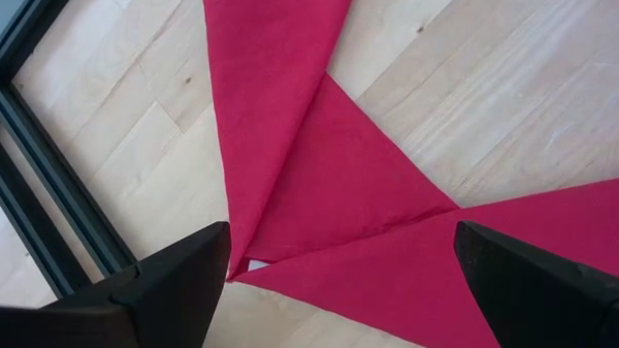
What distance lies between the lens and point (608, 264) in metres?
0.20

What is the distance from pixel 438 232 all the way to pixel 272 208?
0.12 metres

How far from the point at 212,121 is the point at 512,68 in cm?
23.5

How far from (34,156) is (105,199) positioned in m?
0.08

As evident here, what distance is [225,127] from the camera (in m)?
0.27

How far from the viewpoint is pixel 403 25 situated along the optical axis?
0.818ft

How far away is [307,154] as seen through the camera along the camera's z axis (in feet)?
0.84

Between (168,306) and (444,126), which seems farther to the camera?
(444,126)

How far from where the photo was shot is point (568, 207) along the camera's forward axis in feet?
0.67

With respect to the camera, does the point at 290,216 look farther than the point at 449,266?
Yes

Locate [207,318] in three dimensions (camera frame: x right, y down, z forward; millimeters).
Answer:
(-27, 39, 89)

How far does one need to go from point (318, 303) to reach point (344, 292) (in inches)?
0.87

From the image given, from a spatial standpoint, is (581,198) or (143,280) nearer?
(143,280)

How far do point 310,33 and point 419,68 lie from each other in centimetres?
8.6

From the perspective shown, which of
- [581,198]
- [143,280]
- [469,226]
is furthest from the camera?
[581,198]

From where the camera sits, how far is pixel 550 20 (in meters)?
0.22

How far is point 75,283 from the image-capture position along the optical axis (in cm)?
30.7

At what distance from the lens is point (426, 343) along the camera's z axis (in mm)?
222

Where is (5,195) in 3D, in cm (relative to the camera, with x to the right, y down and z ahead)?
(-30.5, 2.2, 33.7)

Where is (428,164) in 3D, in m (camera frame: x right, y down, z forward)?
(0.085, -0.007, 0.237)

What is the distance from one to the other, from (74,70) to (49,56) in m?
0.04

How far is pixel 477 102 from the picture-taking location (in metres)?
0.23

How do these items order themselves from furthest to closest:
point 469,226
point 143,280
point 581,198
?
1. point 581,198
2. point 469,226
3. point 143,280
